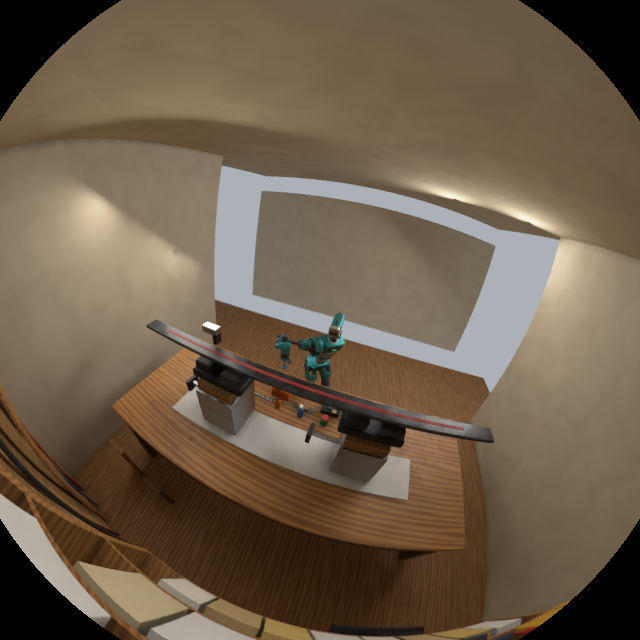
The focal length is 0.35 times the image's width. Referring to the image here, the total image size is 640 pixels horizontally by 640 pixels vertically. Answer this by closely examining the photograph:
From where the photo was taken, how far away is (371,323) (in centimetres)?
503.8

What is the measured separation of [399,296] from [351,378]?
2.17m

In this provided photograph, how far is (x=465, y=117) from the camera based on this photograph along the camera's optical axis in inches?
22.76

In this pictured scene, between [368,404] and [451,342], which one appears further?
[451,342]

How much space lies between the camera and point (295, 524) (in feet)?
3.08

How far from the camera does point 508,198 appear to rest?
1.39 m

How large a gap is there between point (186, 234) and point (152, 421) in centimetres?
207.7

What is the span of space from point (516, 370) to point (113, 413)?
486.5 cm

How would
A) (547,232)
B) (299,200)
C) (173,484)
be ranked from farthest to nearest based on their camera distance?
1. (299,200)
2. (547,232)
3. (173,484)

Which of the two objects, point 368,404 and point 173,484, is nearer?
point 368,404

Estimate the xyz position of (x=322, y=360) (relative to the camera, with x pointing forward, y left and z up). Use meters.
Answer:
(2.241, -0.025, -0.404)

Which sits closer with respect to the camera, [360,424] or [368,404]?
[360,424]

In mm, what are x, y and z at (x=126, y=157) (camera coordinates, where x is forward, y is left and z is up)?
(1101, 1711, 1437)

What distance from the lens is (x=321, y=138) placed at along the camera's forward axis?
4.798ft

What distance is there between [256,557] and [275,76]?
3.11 m

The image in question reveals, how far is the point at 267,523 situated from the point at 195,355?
70.94 inches

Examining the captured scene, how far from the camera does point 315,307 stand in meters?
5.28

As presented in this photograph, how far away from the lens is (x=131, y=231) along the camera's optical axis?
4.996 ft

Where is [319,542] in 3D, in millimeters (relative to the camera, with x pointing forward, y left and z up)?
(1309, 4, -1952)

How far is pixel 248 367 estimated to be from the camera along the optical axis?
129.4cm

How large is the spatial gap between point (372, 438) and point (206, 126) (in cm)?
245.9

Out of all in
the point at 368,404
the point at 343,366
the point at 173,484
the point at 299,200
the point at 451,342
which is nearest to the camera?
the point at 368,404

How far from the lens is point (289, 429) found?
1574 mm
